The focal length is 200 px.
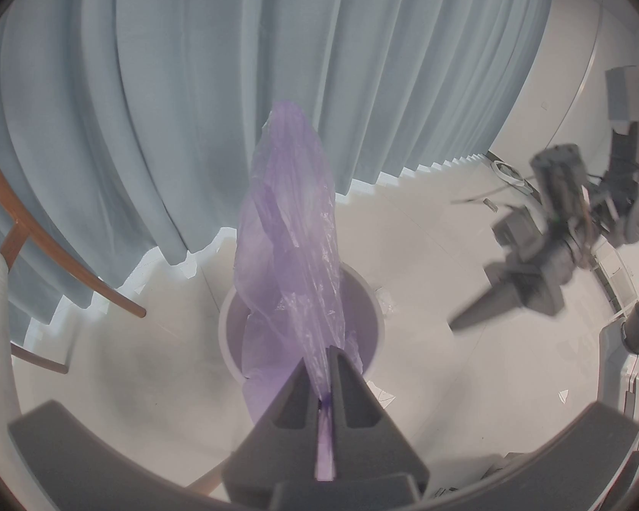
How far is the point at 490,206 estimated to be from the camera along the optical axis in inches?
40.46

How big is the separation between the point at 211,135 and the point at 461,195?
129.2cm

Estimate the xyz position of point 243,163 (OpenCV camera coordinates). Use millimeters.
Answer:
(-165, -199, 384)

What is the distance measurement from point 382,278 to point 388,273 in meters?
0.030

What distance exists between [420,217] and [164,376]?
1032 mm

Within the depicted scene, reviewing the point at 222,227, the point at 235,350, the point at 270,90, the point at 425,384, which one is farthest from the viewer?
the point at 222,227

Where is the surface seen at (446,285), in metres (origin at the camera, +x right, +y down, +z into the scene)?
(0.449, 0.107, 0.622)

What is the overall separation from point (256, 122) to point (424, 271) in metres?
0.683

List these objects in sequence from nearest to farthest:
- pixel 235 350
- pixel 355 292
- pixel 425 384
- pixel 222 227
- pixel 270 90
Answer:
pixel 235 350
pixel 355 292
pixel 270 90
pixel 425 384
pixel 222 227

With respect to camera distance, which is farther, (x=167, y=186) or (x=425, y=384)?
(x=425, y=384)

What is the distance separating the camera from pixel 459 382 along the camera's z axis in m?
0.431

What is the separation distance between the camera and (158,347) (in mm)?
375

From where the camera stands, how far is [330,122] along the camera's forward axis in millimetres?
518

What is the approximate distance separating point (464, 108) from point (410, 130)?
0.541 meters

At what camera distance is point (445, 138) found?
36.90 inches

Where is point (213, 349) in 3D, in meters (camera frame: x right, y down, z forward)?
(-0.250, 0.223, 0.407)

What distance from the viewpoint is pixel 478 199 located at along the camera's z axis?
104.6cm

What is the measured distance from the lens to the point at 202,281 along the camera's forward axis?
0.495 metres

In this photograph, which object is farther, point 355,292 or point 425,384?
point 425,384

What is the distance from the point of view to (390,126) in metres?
0.608

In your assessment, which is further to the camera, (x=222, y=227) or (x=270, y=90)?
(x=222, y=227)

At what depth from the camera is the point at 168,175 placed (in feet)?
1.033

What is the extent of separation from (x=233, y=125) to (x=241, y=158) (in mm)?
74
